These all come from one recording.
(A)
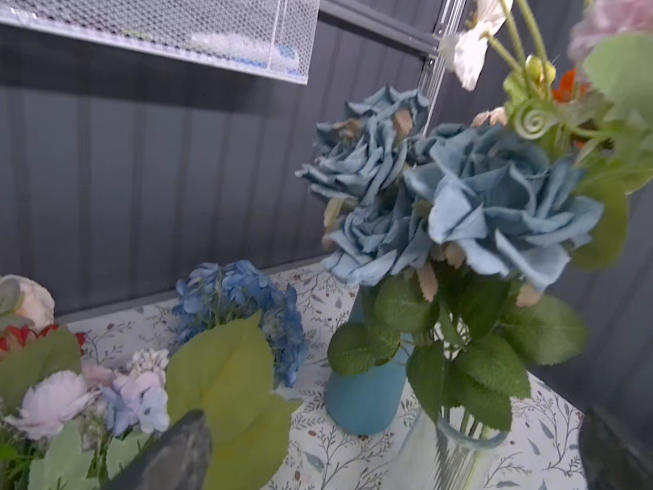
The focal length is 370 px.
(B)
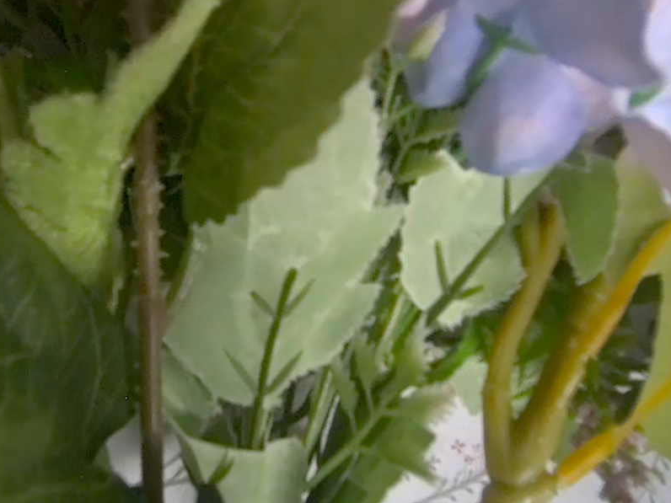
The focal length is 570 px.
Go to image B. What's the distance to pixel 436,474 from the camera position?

Pixel 436,474 sits about 181 mm away.

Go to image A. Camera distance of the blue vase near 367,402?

456 mm or so.

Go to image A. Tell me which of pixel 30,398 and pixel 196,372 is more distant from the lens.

Pixel 196,372 is further away.

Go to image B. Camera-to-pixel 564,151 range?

Roughly 108 mm from the viewpoint.

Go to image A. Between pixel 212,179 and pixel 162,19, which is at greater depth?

Probably pixel 212,179.

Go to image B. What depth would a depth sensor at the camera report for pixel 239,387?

110 mm from the camera.

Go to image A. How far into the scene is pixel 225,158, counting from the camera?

About 612 mm.

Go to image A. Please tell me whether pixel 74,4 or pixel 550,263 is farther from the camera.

I'd go with pixel 74,4.

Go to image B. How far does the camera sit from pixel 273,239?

About 95 mm.

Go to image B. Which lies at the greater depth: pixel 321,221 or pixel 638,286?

The more distant is pixel 638,286.

